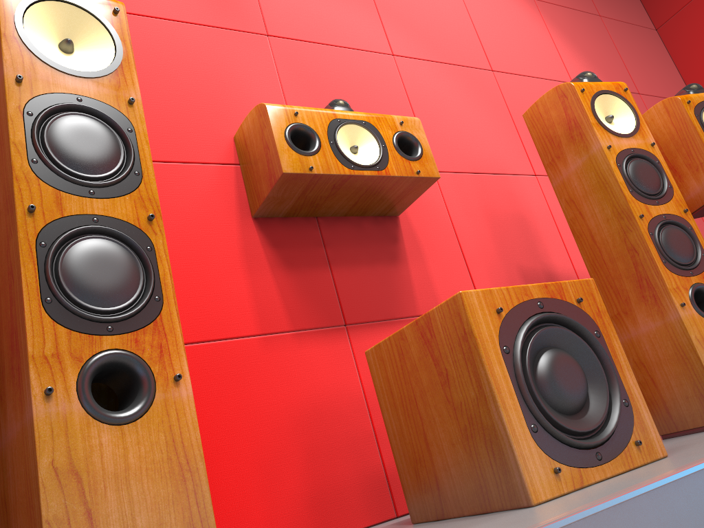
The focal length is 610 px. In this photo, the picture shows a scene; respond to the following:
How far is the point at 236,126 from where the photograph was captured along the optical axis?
176 centimetres

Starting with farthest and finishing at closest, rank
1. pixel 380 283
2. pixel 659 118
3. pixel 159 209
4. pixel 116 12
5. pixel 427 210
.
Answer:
pixel 659 118 → pixel 427 210 → pixel 380 283 → pixel 116 12 → pixel 159 209

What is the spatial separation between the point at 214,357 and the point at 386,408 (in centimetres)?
44

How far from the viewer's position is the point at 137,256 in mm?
892

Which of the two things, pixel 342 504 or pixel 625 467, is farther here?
pixel 342 504

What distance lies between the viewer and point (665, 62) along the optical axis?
333cm

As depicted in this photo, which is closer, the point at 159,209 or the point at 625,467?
the point at 159,209

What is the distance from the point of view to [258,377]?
4.83 feet

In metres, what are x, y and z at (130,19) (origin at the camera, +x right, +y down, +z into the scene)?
(-0.63, -0.70, 1.75)

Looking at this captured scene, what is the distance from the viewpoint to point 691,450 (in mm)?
1119

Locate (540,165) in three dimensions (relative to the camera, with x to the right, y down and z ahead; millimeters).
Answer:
(734, -385, 2380)

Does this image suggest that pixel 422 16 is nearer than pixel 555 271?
No

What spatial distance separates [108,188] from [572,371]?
84 cm

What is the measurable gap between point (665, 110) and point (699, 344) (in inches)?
38.1

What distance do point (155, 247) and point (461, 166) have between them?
4.77 feet

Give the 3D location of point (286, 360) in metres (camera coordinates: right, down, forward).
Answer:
(-0.16, 0.24, 1.53)

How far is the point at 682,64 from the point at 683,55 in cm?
5

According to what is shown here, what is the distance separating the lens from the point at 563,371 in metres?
1.08

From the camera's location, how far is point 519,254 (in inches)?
82.8

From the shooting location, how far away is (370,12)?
2286 mm

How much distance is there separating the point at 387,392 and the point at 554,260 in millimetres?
1158

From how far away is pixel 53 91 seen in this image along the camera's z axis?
92 cm

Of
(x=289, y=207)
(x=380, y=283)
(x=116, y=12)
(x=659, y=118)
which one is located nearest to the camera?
(x=116, y=12)
